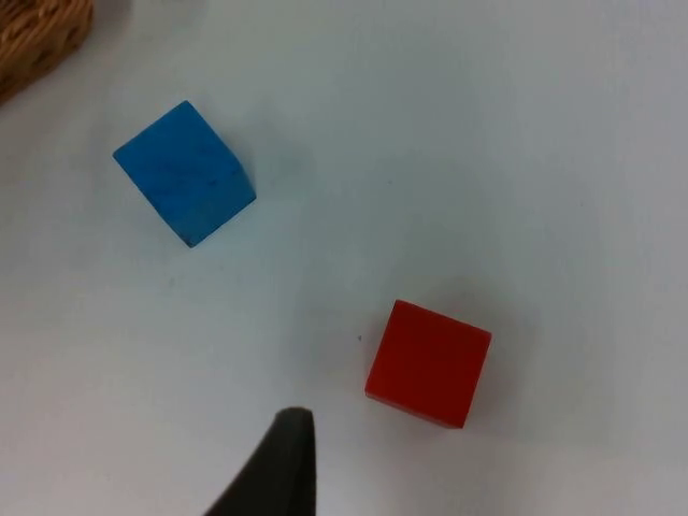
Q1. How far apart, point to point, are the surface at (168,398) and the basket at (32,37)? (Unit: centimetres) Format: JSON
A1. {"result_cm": 20.6}

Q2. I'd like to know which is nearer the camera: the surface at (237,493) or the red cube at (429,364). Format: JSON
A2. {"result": "surface at (237,493)"}

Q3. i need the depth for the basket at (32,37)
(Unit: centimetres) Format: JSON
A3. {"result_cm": 35.1}

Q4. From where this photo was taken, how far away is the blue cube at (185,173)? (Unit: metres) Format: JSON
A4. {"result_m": 0.341}

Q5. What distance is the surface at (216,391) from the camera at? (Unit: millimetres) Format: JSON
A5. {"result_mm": 359}

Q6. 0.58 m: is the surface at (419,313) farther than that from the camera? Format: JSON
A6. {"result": false}

